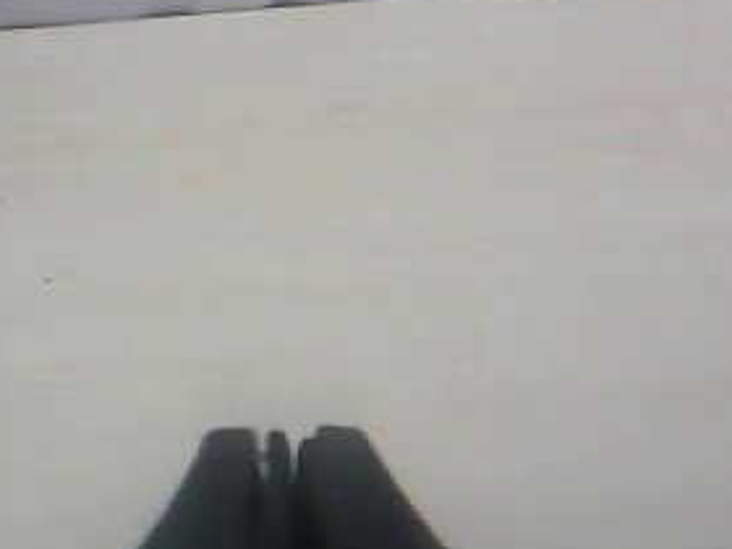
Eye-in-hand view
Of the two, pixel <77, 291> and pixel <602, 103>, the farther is pixel <602, 103>.
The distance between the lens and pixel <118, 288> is four hundred thirty millimetres.
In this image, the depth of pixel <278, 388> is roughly three hundred eighty-six millimetres.
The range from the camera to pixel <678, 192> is four hundred sixty-eight millimetres.
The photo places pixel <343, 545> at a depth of ninety-two millimetres.
